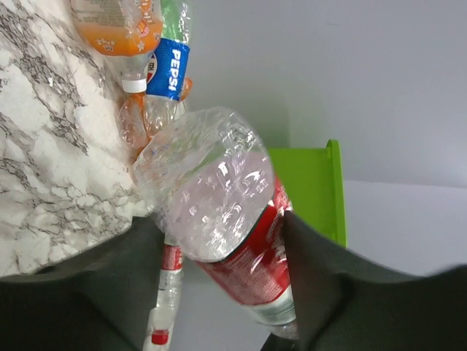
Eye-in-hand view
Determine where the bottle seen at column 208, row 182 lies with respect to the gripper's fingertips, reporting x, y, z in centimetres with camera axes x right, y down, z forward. (-0.4, -1.7, -3.3)
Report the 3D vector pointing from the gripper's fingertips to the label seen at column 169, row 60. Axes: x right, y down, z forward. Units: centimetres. (-8.3, -18.0, 23.7)
